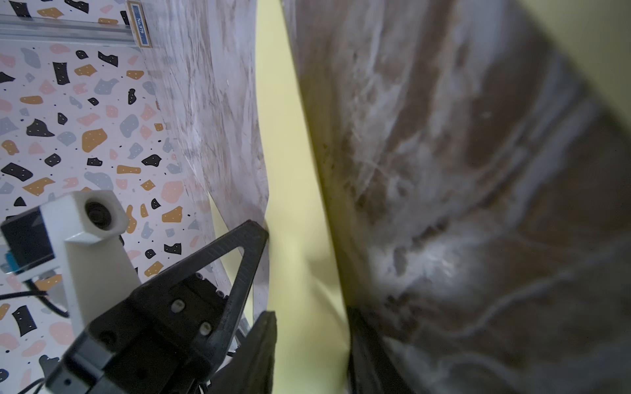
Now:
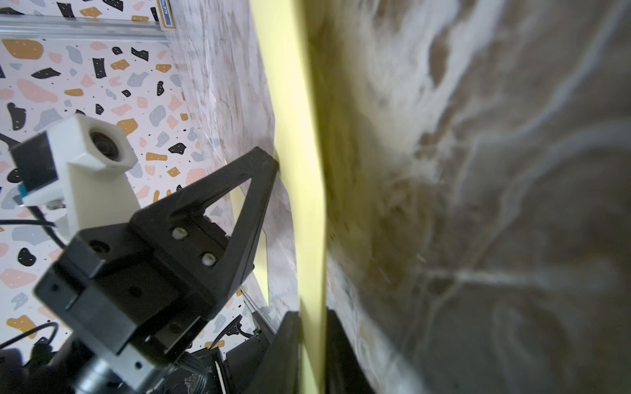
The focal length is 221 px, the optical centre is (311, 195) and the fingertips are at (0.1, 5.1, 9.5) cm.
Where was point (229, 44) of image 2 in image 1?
[219, 113]
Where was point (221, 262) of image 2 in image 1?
[216, 331]
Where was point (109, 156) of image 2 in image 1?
[102, 225]
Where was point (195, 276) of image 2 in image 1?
[193, 347]
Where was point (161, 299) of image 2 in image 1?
[163, 374]
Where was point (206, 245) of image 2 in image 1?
[202, 311]
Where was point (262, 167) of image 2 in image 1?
[254, 241]
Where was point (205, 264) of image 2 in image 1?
[202, 334]
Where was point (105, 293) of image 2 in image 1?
[116, 383]
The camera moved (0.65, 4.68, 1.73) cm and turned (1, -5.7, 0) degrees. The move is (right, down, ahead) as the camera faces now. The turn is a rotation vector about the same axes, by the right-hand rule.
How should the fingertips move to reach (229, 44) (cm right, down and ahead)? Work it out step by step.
In image 1: (219, 113)
Lens distortion: small
With the camera's turn undone = (219, 113) rotated by (-1, 5.7, 0) degrees = (244, 120)
Parallax in y = 120 - 44 = 76 px
Pixels from centre = 120 - 195 = -75 px
Depth = (focal length · move down - pixels from centre · move ahead) / parallax = (221 · 4.68 - (-75) · 1.73) / 76 = (1034.28 - (-129.75)) / 76 = 1164.03 / 76 = 15.3 cm
Right of the camera ≈ -5.7 cm
Down from the camera ≈ -9.8 cm
Offset = (right, down, depth) - fingertips = (-5.7, -9.8, 15.3) - (0.1, 5.1, 9.5) = (-5.8, -14.9, 5.8) cm
Would closing now pinch that exact spot? no
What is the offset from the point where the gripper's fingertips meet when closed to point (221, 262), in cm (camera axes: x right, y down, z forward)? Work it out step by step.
In image 1: (216, 331)
Lens distortion: small, but non-square pixels can throw off triangulation
Estimated depth ≈ 12.1 cm
Right of the camera ≈ -4.9 cm
Down from the camera ≈ 3.4 cm
Offset = (right, down, depth) - fingertips = (-4.9, 3.4, 12.1) - (0.1, 5.1, 9.5) = (-5.0, -1.7, 2.6) cm
Would closing now pinch that exact spot? no
